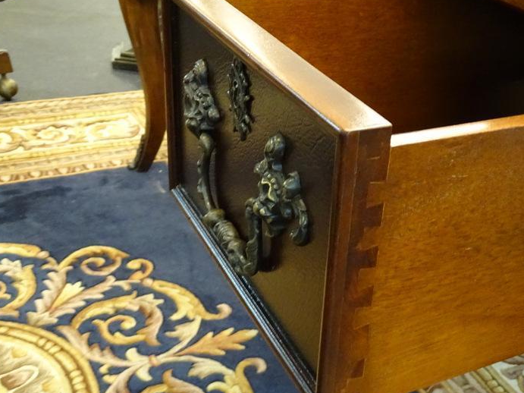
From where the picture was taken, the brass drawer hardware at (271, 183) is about 660 mm away.
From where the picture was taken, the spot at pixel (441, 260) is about 640 mm away.
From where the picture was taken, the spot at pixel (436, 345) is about 678 mm away.
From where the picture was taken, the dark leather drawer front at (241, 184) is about 743 mm away.
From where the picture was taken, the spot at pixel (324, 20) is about 795 mm away.
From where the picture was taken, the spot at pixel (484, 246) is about 650 mm away.
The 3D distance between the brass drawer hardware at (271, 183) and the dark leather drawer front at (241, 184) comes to 86 mm.
